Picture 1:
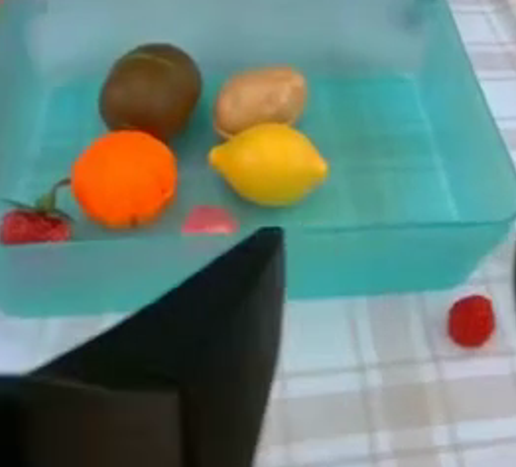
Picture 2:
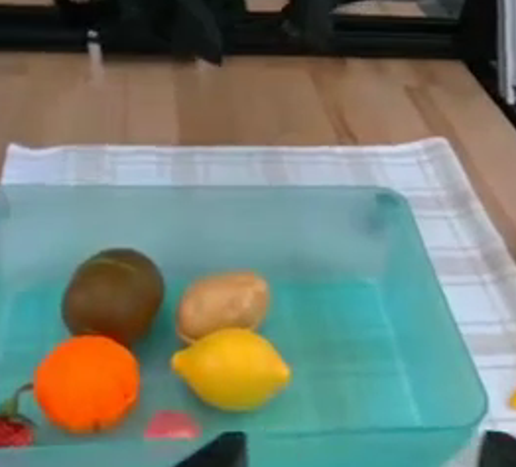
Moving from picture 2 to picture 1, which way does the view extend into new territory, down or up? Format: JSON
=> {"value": "down"}
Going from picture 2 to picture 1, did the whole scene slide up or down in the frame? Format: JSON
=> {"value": "up"}
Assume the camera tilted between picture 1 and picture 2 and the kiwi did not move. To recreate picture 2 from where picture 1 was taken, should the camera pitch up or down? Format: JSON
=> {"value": "up"}
